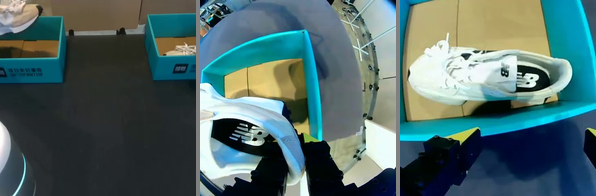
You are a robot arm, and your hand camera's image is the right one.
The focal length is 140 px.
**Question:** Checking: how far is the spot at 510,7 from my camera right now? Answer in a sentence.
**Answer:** Along the camera's viewing axis, the spot at 510,7 is 30 cm out.

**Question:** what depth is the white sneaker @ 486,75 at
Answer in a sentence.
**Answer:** The distance from the camera to the white sneaker @ 486,75 is 20 cm.

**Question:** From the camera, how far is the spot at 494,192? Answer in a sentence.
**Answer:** In camera coordinates, the spot at 494,192 has a depth of 31 cm.

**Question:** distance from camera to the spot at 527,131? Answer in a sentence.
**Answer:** The spot at 527,131 sits 31 cm from the camera.

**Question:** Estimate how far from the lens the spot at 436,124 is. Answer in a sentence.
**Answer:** The photo places the spot at 436,124 at a depth of 23 cm.

